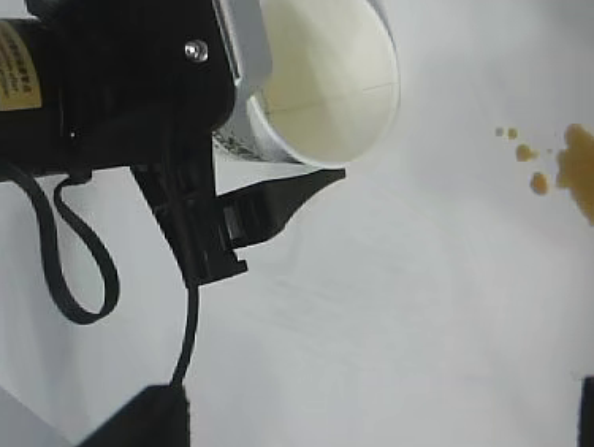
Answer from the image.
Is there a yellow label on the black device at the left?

Yes, there is a yellow label with dark writing on it at the left edge.

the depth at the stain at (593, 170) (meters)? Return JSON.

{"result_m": 0.30}

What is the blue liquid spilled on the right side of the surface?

The spilled liquid isn't blue but brown, and I can't tell exactly what it is.

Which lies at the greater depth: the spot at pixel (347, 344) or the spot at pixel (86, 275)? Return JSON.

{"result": "spot at pixel (86, 275)"}

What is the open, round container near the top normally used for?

It looks like a cup, which is normally used for holding drinks.

